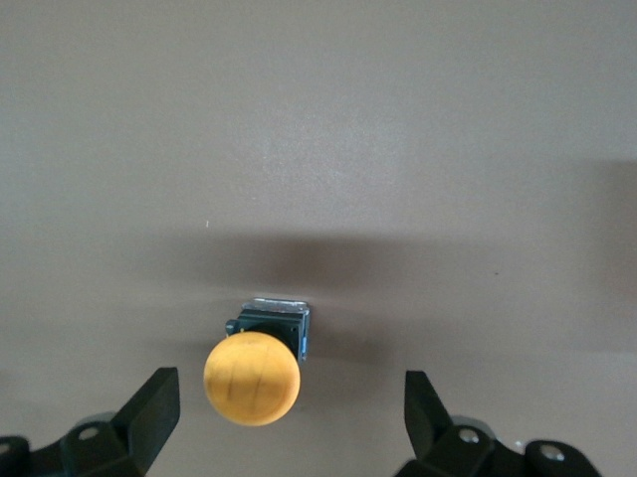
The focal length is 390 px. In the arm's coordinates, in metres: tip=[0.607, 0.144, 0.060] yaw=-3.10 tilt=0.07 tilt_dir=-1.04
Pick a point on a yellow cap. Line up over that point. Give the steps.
Yellow cap: pixel (251, 378)
Going straight down, the gripper lands at: (295, 380)
Error right in the image: about -0.017 m
Error up in the image: about 0.006 m
Image right, in the arm's axes = (cos(yaw), sin(yaw)) = (cos(-3.10), sin(-3.10)) = (-0.999, -0.042)
Image up, in the arm's axes = (-sin(yaw), cos(yaw)) = (0.042, -0.999)
Move = error right * image right + error up * image up = -0.017 * (-0.999, -0.042) + 0.006 * (0.042, -0.999) = (0.017, -0.005) m
New position = tip + move = (0.607, 0.144) + (0.017, -0.005) = (0.624, 0.139) m
Distance to move = sqrt(0.017^2 + (-0.005)^2) = 0.018 m
Already lined up (within 0.02 m)? 0.018 < 0.02, so yes
